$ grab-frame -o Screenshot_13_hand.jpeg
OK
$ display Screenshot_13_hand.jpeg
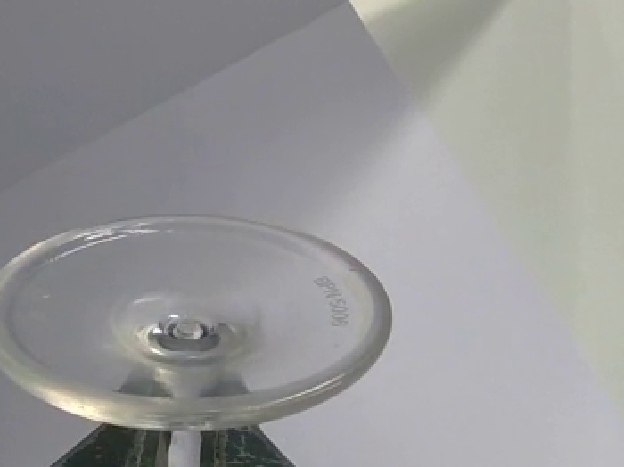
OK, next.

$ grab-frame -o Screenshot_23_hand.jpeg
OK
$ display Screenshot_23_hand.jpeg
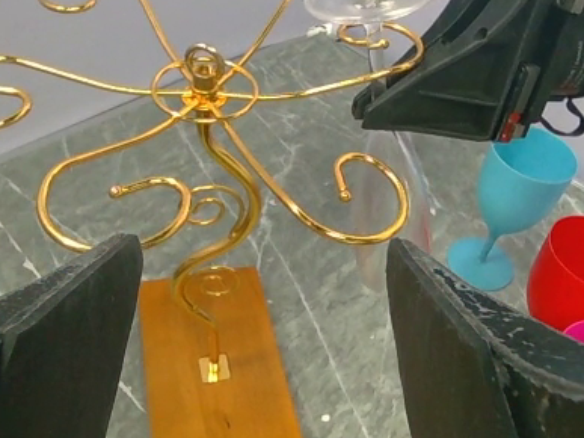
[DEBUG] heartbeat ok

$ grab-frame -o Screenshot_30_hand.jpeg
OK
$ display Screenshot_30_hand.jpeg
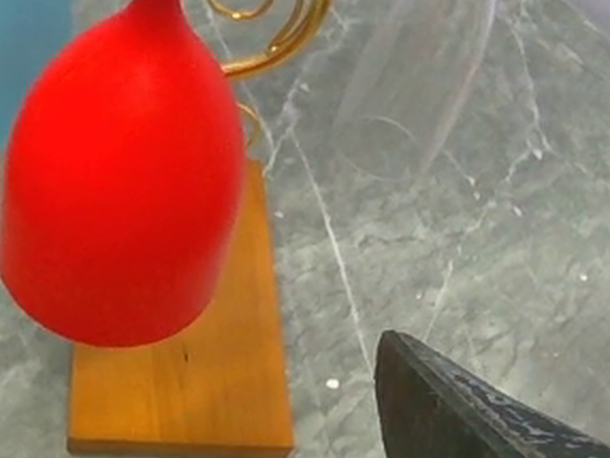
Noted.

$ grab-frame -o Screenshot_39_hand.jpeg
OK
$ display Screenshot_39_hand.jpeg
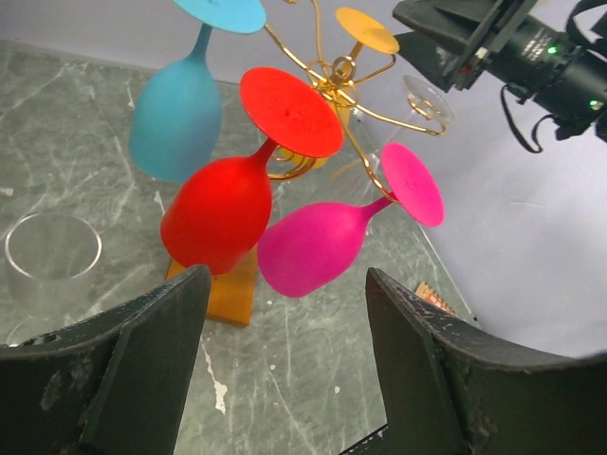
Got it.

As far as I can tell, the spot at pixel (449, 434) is 7.6 cm from the camera.
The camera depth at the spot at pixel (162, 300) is 10.8 cm.
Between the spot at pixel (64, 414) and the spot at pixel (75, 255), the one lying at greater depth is the spot at pixel (75, 255).
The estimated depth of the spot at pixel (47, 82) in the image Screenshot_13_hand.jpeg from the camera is 65.0 cm.
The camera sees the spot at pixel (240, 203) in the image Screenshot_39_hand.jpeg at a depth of 27.7 cm.
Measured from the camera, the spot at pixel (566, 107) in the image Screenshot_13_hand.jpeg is 89.7 cm away.
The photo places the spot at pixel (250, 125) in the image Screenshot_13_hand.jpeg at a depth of 78.9 cm.
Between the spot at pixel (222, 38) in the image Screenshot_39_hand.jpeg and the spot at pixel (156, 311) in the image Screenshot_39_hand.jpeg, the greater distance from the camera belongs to the spot at pixel (222, 38) in the image Screenshot_39_hand.jpeg.
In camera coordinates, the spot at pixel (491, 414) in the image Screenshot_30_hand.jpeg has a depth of 10.6 cm.
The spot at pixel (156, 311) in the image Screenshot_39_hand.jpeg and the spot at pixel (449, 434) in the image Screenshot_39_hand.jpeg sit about 7.7 cm from each other.
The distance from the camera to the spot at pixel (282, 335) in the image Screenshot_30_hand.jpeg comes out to 48.9 cm.
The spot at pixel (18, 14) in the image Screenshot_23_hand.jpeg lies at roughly 63.9 cm from the camera.
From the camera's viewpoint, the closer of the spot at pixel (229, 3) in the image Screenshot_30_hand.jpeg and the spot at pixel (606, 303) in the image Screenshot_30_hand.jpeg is the spot at pixel (606, 303) in the image Screenshot_30_hand.jpeg.
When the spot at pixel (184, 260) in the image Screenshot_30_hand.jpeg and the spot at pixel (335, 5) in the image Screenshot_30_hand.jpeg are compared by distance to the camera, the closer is the spot at pixel (184, 260) in the image Screenshot_30_hand.jpeg.
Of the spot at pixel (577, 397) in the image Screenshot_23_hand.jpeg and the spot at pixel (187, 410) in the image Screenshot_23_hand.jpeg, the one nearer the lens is the spot at pixel (577, 397) in the image Screenshot_23_hand.jpeg.
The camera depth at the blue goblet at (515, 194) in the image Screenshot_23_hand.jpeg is 54.2 cm.
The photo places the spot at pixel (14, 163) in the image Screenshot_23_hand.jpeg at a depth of 70.8 cm.
